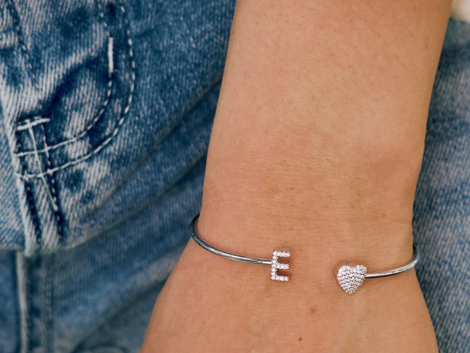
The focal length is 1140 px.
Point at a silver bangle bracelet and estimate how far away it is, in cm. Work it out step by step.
Location: (343, 272)
Endpoints: (192, 237), (411, 268)
Size in pixels = sqrt((411 - 192)**2 + (268 - 237)**2) = 221 px
Physical size ~ 5.8 cm
Depth = focal length * physical size / size in pixels = 1140 * 5.8 / 221 = 29.9 cm
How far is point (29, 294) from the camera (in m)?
0.354
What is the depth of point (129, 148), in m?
0.327
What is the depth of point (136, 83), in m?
0.323
